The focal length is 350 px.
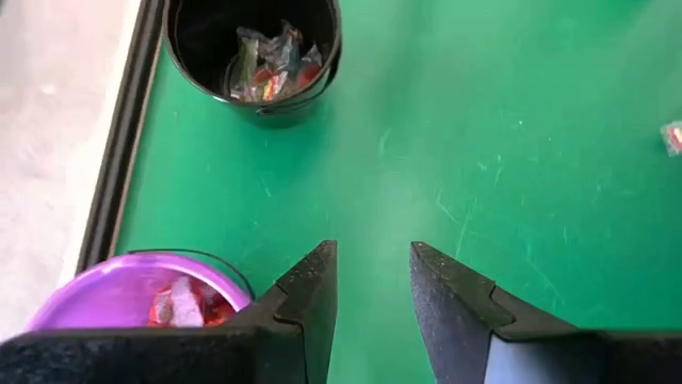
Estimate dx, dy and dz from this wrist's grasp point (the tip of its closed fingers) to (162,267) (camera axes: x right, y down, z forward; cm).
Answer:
(-13.4, 3.0, 12.4)

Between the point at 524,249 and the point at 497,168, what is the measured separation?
0.10 metres

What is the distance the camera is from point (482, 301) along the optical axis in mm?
68

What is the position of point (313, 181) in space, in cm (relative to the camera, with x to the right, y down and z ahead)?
(-3.4, -1.5, 38.6)

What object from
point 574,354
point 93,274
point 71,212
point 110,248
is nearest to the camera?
point 574,354

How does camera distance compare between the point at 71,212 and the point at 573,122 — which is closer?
the point at 573,122

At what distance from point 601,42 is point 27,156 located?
160.3 cm

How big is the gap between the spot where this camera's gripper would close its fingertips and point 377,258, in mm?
274

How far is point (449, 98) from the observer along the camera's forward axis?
1.334ft

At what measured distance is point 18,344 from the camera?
0.115ft

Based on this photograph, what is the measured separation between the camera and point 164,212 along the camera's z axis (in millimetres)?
373

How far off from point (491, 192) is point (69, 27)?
1567 millimetres

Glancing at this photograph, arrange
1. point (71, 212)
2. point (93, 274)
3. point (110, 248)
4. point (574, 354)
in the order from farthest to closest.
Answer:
point (71, 212) → point (110, 248) → point (93, 274) → point (574, 354)

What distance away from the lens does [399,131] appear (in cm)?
39.8

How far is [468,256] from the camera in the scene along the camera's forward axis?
38.2 cm

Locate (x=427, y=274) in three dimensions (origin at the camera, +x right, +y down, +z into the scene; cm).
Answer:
(2.1, 2.0, 8.8)

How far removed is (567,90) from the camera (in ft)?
1.36

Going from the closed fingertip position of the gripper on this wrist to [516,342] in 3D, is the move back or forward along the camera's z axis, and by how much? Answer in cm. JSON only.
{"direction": "back", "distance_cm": 5.7}

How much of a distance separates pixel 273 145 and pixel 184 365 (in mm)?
366

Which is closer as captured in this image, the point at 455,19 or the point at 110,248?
the point at 110,248

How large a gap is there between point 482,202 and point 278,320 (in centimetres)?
37.2

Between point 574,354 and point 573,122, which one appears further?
point 573,122

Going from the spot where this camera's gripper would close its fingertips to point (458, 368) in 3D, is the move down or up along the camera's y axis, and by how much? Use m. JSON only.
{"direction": "down", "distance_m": 0.017}

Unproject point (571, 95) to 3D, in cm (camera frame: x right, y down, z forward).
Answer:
(27.6, -12.2, 41.5)

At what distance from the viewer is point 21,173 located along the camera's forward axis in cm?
117.0

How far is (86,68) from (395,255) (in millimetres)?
1394

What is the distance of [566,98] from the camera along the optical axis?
0.41 metres
